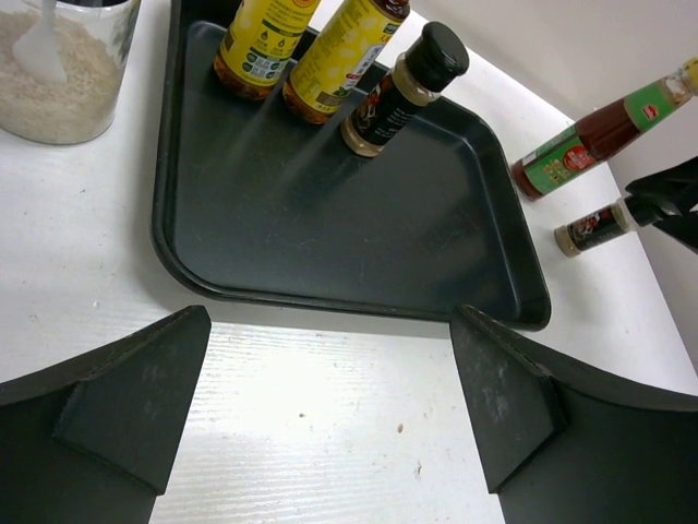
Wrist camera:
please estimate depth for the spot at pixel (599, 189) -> The z-distance from the camera to the spot at pixel (599, 189) is 0.663m.
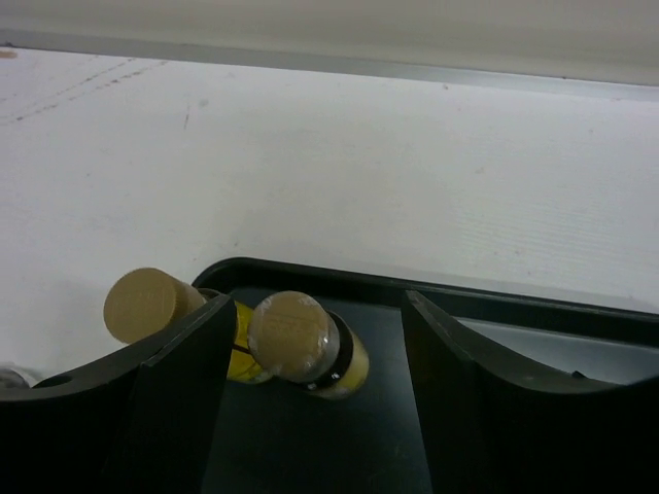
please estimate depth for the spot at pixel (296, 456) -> The z-distance from the camera to the spot at pixel (296, 456) is 0.258m.
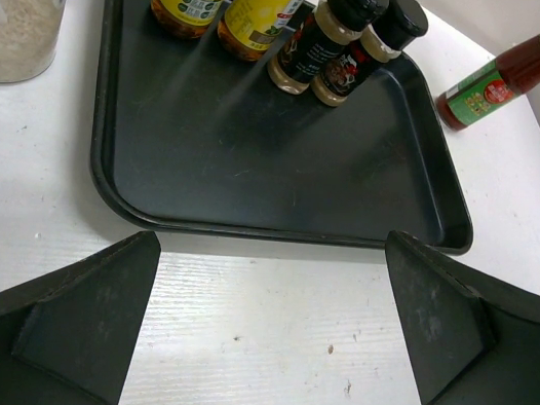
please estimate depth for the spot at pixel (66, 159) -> The z-distance from the camera to the spot at pixel (66, 159) is 0.220m.
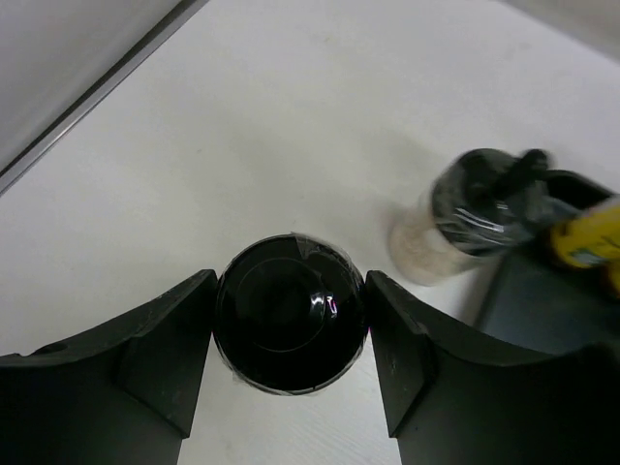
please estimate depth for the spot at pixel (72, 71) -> The z-distance from the camera to the spot at pixel (72, 71) is 0.360m.
